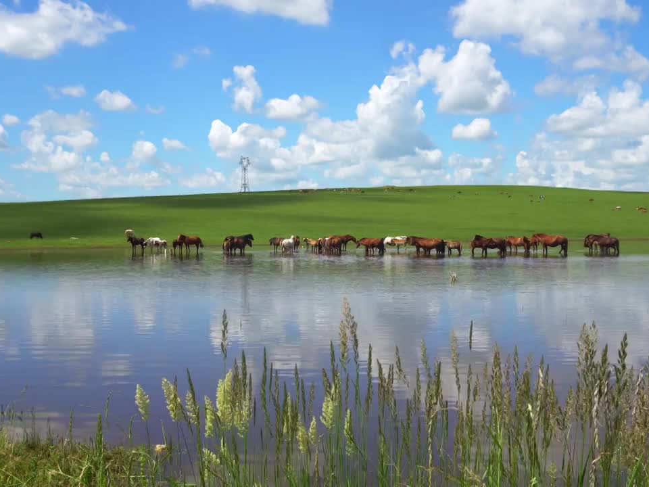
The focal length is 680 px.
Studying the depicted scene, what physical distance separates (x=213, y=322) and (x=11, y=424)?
871cm

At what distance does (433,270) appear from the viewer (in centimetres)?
3543

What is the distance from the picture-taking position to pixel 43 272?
33.8 m

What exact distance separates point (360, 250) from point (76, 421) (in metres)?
56.9

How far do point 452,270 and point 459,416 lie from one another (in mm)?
30414

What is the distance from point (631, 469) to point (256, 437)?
176 inches

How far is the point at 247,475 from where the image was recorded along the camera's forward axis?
5845 mm

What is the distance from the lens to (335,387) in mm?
4456

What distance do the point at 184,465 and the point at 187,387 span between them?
2.96m

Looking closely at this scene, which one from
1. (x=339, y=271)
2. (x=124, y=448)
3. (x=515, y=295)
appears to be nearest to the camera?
(x=124, y=448)

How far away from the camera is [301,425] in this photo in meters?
3.94

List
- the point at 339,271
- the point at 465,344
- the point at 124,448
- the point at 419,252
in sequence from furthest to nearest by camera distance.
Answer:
the point at 419,252, the point at 339,271, the point at 465,344, the point at 124,448

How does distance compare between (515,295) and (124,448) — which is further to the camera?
(515,295)

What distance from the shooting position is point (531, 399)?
464 centimetres

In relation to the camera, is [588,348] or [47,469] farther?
[47,469]

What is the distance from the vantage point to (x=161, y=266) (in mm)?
39341

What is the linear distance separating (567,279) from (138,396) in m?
27.8

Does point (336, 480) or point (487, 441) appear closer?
point (336, 480)

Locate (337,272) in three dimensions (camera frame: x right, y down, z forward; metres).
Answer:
(0.61, 1.43, 33.93)

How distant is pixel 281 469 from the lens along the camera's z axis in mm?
6624

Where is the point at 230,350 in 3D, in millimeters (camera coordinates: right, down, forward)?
(-1723, 1959, 12539)

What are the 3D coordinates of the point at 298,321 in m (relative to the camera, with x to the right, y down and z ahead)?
(-0.62, 1.85, 16.22)

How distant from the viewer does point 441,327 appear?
1542cm
